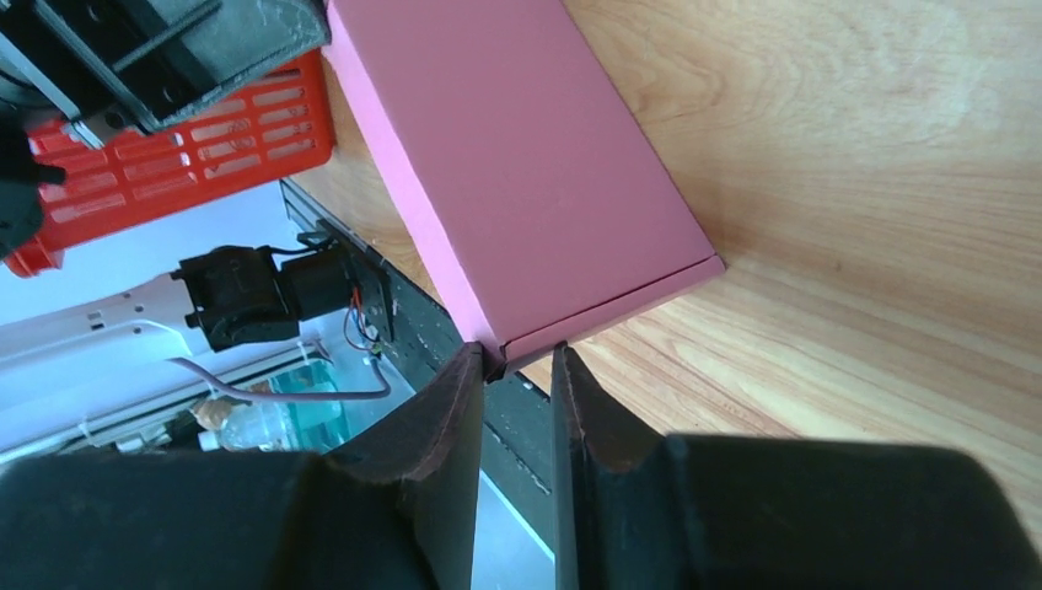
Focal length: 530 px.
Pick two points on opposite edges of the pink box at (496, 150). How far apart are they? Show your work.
Actual size ~ 8.1 cm
Opposite edges: (395, 201), (615, 92)
Apparent size = sqrt((615 - 395)**2 + (201 - 92)**2) = 246 px
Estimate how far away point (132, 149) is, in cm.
37.9
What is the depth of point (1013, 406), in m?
0.114
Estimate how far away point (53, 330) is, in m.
0.398
